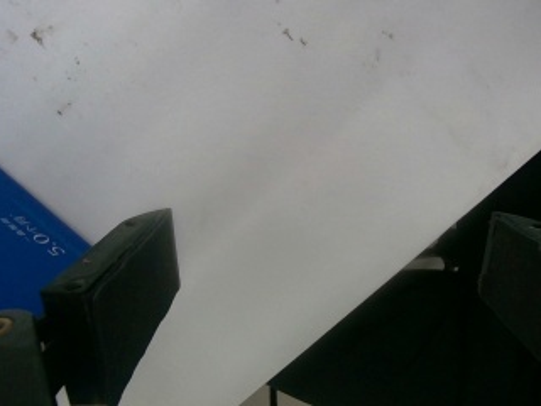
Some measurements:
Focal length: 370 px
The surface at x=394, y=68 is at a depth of 0.220 m.
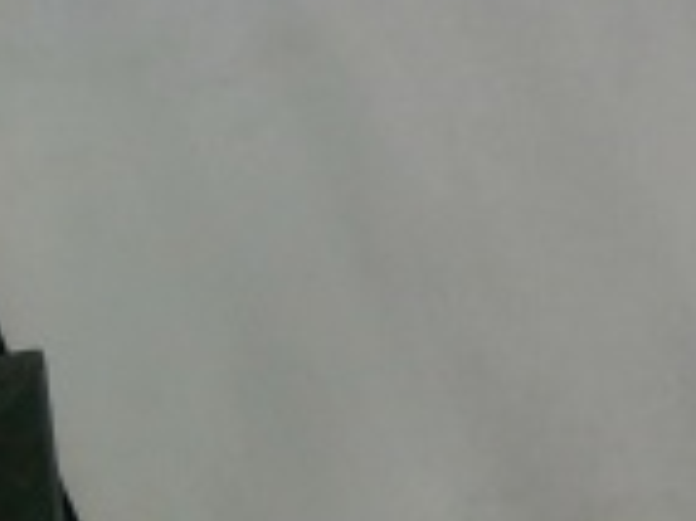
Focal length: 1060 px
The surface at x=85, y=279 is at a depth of 0.196 m.
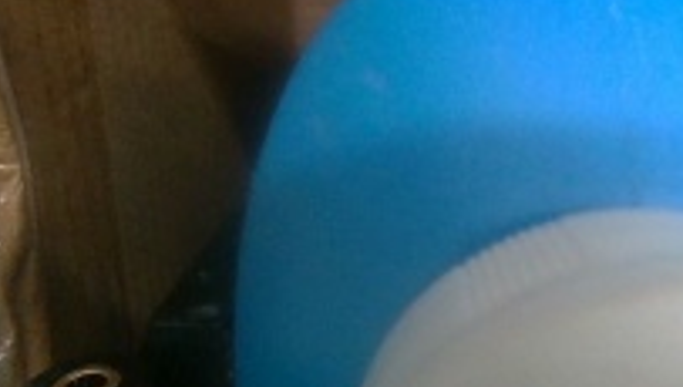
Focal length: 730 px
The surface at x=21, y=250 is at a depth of 0.065 m.
